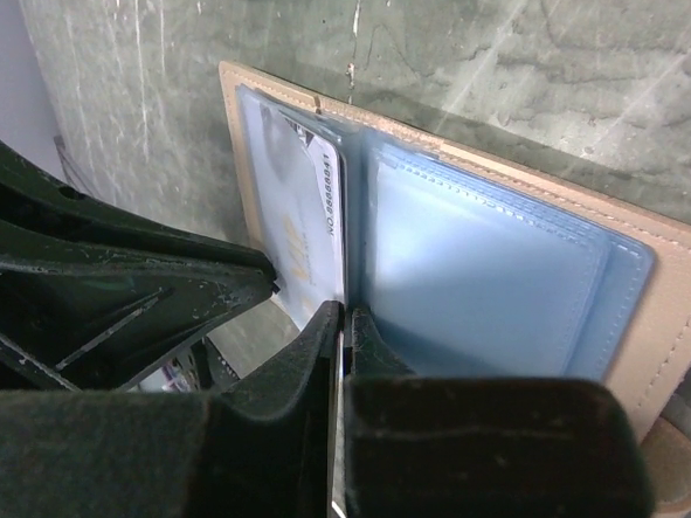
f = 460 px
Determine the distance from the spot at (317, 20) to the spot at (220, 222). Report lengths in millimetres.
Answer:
Around 135 millimetres
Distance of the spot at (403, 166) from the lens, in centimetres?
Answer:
Around 11.5 centimetres
